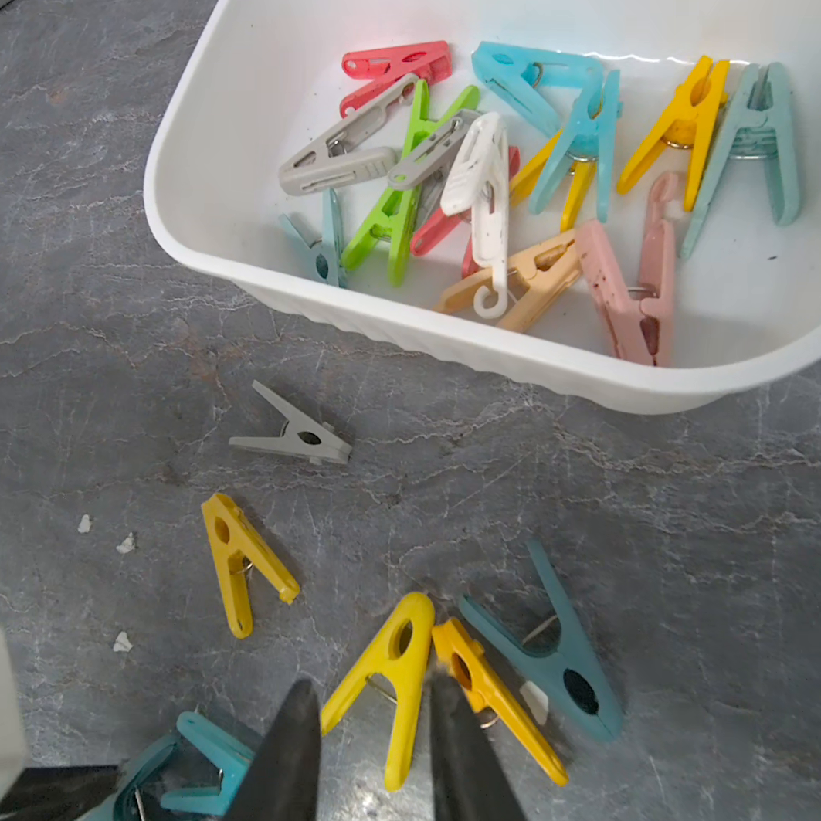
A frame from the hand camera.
1. To carry something from the grey clothespin at 309,441 over to the teal clothespin at 566,670, which direction in the camera image does the arm travel, left or right?
Right
2. If the grey clothespin at 309,441 slides left in the image, does the sideways gap between it and the teal clothespin at 566,670 get smaller?
No
3. Does the left side of the frame lie nearer to the orange clothespin at 685,126 than the right side does?
No
